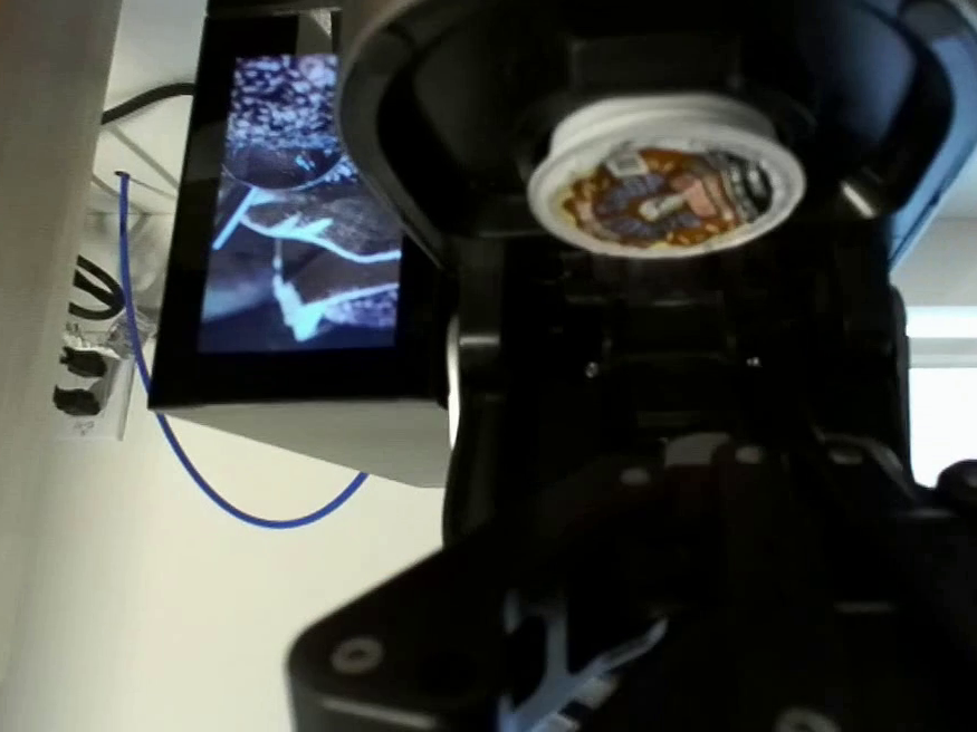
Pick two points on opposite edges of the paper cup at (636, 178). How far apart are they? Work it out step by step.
Actual span ≈ 4.8 cm
Opposite edges: (531, 185), (803, 169)
Span in pixels = √((803 - 531)² + (185 - 169)²) = 272 px
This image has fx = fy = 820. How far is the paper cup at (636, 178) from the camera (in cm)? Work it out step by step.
Distance = focal length · actual span / span in pixels = 820 · 4.8 / 272 = 14.5 cm
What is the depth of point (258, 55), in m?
0.248
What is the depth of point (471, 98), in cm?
14.4
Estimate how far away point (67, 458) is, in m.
0.820
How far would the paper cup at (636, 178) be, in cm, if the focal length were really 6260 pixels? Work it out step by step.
Distance = focal length · actual span / span in pixels = 6260 · 4.8 / 272 = 110.5 cm
